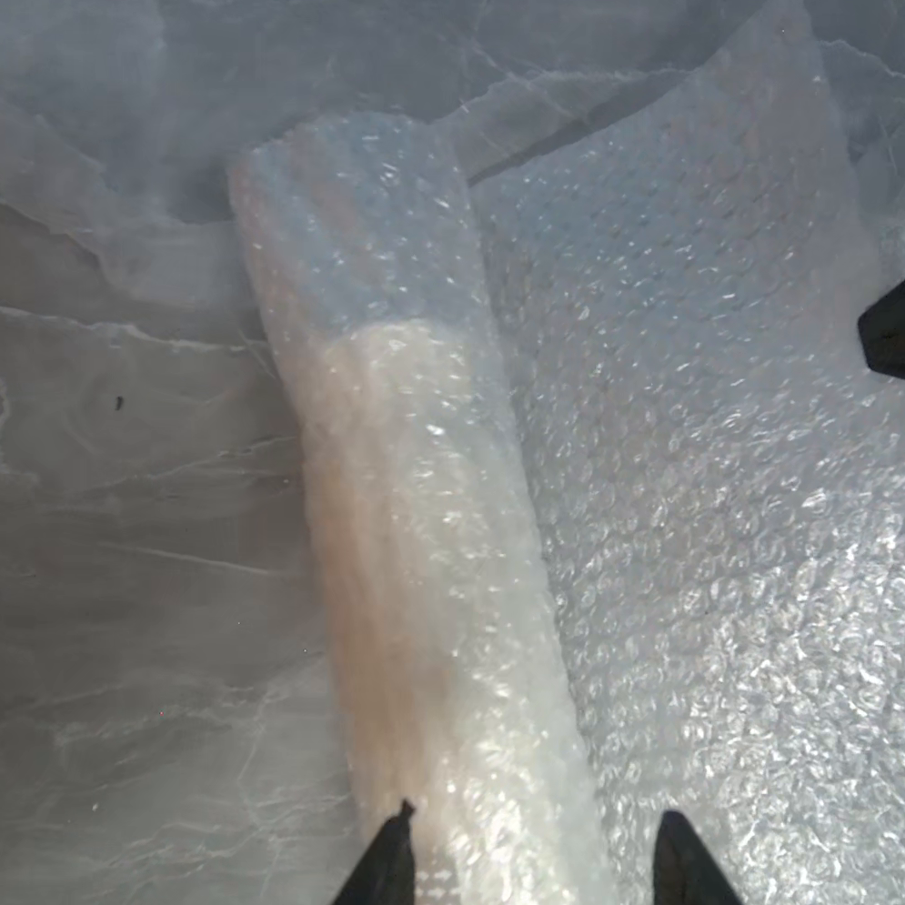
<question>Is the gripper going to be short of the bubble wrap at pixel (798,698) even after moving 0.18 meters in the direction it points?</question>
<answer>No.</answer>
<question>The bubble wrap at pixel (798,698): left or right of the hand?</question>
<answer>right</answer>
